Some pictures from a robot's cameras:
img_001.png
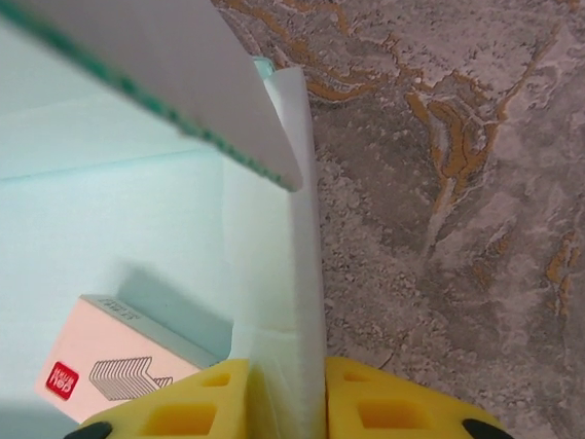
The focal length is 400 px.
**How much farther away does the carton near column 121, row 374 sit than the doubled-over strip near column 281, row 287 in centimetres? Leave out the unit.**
2.9

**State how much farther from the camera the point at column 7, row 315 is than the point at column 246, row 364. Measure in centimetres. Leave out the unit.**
5.3

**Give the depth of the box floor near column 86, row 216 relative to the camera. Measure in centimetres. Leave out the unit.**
13.5

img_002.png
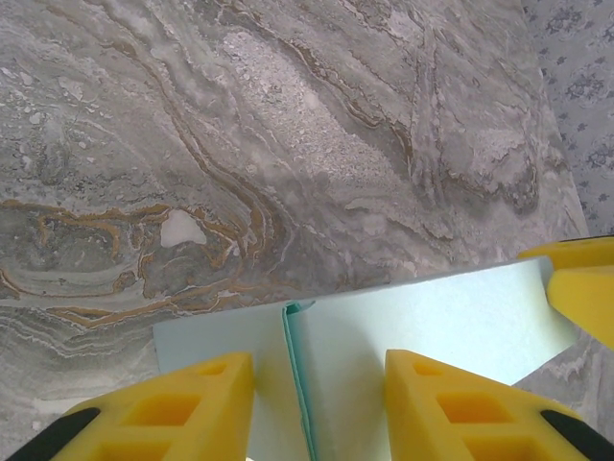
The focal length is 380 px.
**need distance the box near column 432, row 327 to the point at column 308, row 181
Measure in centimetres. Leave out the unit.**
13.8

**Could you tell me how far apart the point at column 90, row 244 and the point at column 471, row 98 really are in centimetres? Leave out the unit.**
38.7

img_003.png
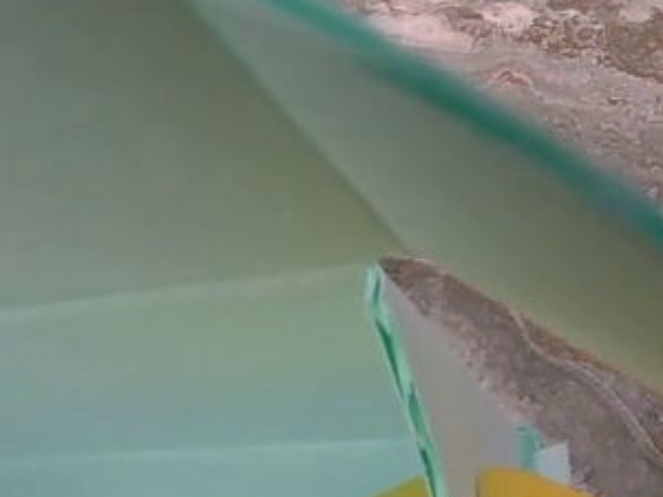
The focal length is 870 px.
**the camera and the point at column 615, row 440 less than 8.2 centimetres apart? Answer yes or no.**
no

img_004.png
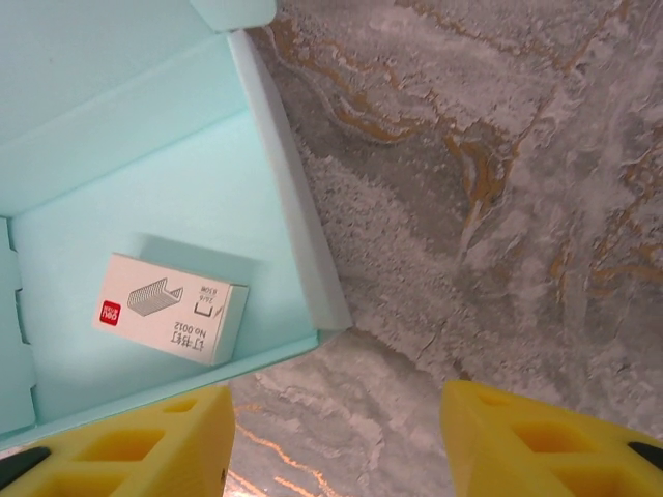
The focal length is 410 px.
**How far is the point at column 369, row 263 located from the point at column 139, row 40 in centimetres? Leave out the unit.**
10.5

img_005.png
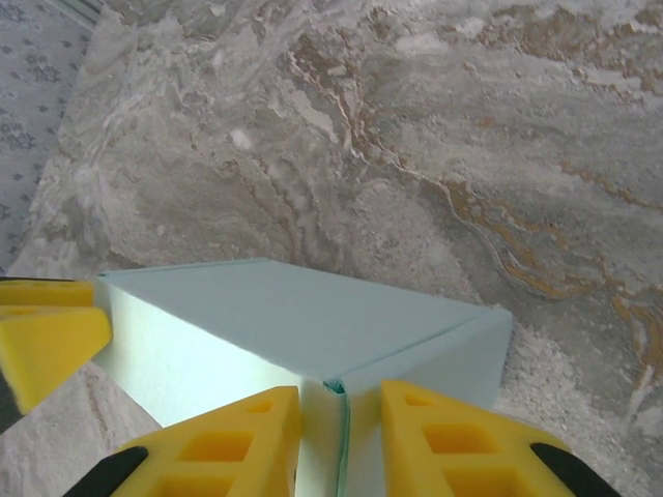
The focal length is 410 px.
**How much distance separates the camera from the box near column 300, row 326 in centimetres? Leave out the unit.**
13.3

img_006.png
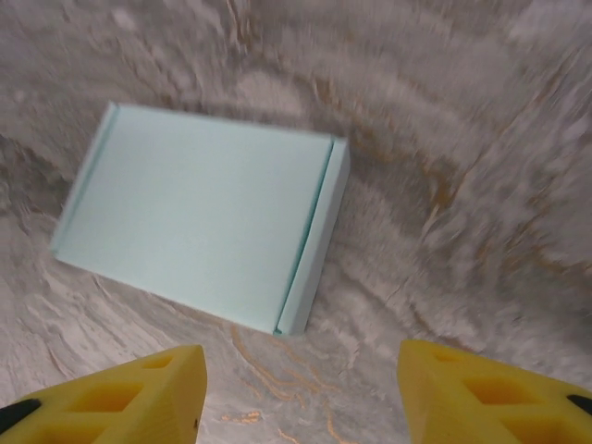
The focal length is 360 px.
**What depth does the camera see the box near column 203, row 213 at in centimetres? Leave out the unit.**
19.1

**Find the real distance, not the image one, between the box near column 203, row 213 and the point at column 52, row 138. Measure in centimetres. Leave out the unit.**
19.2

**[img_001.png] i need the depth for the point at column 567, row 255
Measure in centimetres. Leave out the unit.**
10.3

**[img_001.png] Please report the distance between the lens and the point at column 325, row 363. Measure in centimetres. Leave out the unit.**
8.4

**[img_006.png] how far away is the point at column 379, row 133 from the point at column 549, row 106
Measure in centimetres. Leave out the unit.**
9.5

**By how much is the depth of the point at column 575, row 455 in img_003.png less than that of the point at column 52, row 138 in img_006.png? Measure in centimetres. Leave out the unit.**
10.4

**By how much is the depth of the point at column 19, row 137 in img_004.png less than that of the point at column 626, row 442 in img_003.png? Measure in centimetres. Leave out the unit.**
4.1

